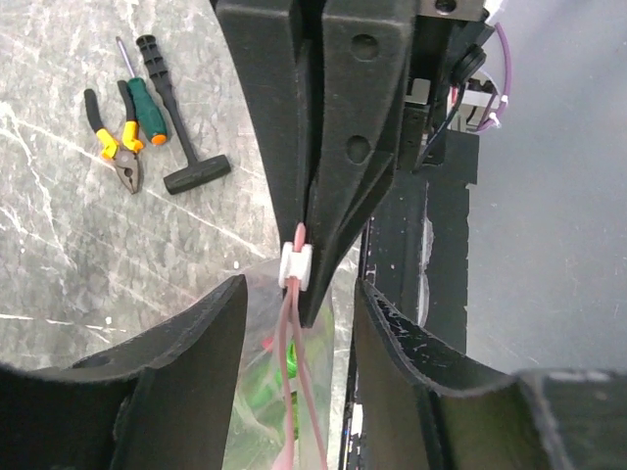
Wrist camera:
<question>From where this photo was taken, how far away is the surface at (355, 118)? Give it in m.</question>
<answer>about 0.126 metres</answer>
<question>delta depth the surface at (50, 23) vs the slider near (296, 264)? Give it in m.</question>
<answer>about 0.368 metres</answer>
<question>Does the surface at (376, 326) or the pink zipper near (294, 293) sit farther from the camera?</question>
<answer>the pink zipper near (294, 293)</answer>
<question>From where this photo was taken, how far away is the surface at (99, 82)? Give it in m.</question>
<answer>about 0.506 metres</answer>
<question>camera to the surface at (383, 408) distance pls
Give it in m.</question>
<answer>about 0.086 metres</answer>
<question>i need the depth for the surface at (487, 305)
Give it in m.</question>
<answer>about 0.468 metres</answer>
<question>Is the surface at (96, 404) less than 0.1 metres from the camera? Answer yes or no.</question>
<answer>yes</answer>
